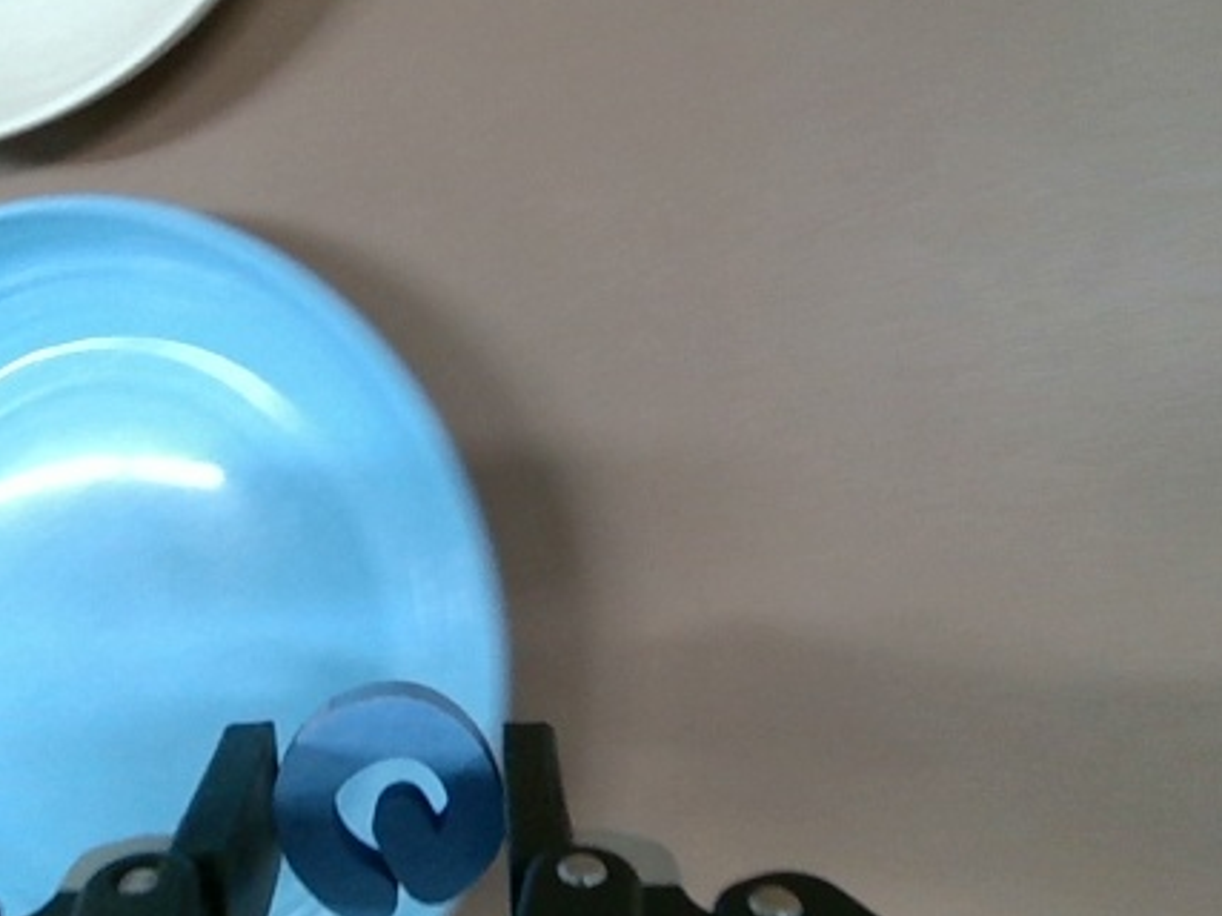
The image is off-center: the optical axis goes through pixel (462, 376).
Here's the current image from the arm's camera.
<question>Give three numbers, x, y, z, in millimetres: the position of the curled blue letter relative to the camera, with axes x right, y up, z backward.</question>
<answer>(-4, -63, -148)</answer>
